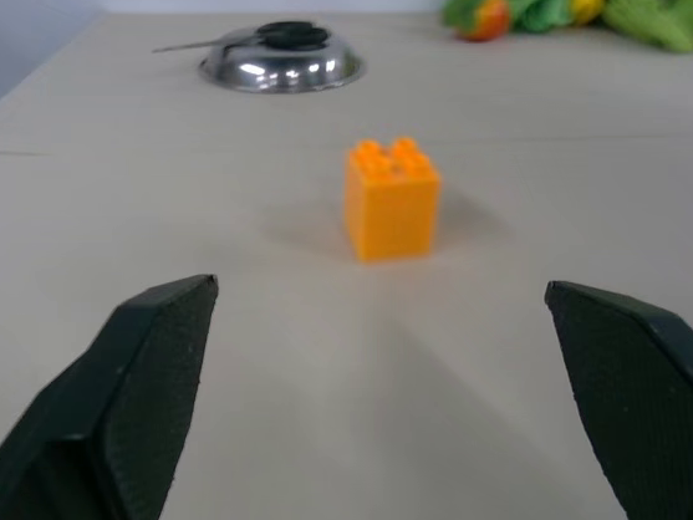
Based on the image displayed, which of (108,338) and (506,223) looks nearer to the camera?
(108,338)

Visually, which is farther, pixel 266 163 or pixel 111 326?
pixel 266 163

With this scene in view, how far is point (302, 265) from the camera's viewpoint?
0.213 metres

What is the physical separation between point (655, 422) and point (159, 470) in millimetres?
71

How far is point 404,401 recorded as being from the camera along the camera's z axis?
15.6 cm

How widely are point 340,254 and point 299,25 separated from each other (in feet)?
1.030

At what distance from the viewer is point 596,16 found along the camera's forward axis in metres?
0.578

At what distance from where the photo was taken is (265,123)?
346mm

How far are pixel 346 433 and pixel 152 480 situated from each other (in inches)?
3.17

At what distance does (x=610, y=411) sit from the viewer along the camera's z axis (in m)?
0.079

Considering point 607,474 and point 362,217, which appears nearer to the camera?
point 607,474

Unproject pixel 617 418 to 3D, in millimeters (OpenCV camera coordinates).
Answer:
(43, 25, 77)

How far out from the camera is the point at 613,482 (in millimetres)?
77

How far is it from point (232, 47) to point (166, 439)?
0.406 metres

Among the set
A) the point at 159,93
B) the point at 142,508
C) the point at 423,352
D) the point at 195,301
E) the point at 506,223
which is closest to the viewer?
the point at 142,508

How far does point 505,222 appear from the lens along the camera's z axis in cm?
24.9

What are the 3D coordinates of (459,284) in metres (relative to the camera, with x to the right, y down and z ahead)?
(0.048, 0.010, 0.209)

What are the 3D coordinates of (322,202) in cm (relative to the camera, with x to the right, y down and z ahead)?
(-1.2, -3.0, 25.5)

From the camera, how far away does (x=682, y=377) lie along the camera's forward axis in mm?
63

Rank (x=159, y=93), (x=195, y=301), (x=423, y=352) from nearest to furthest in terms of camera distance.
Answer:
(x=195, y=301) < (x=423, y=352) < (x=159, y=93)

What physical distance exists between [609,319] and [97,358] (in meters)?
0.077

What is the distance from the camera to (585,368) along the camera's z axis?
3.45 inches

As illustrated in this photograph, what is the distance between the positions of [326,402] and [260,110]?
0.273 m
